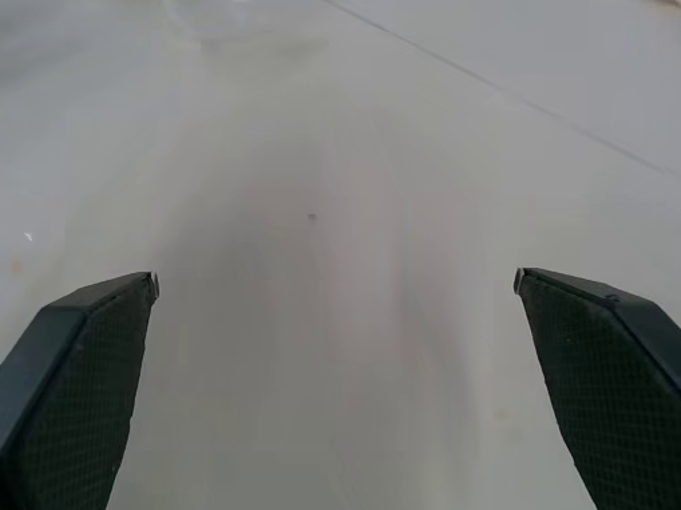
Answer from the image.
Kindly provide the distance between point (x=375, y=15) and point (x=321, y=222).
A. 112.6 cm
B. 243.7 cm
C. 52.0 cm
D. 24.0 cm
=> D. 24.0 cm
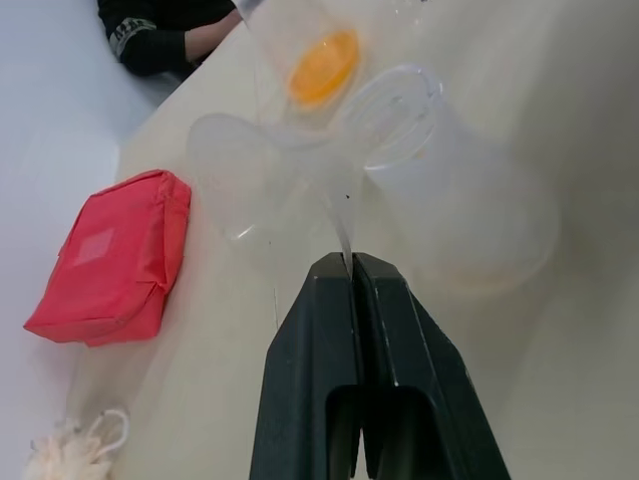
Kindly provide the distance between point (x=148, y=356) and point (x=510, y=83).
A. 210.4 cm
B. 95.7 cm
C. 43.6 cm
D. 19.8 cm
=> C. 43.6 cm
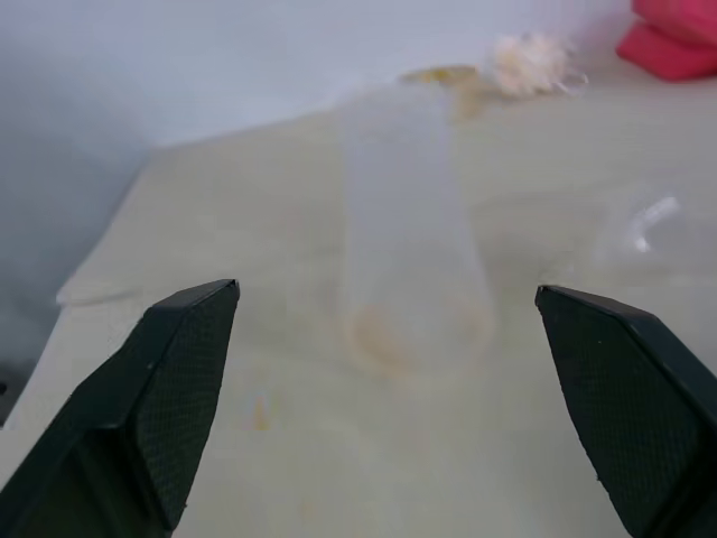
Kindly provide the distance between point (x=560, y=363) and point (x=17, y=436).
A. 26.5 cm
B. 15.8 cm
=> A. 26.5 cm
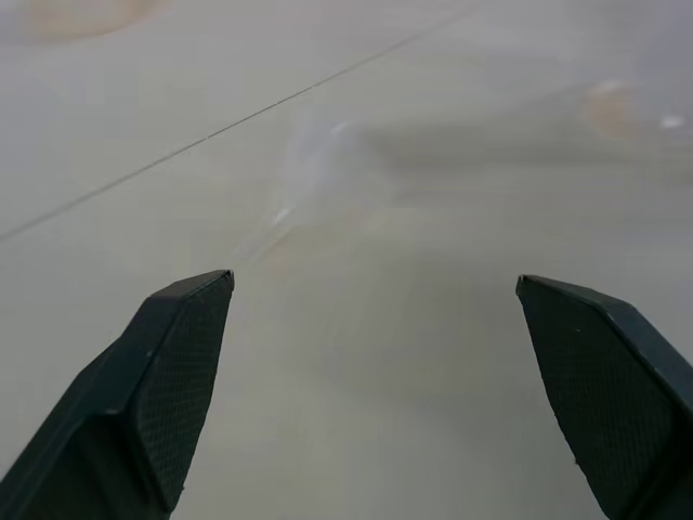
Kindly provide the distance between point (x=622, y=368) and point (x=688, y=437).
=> 1.2 cm
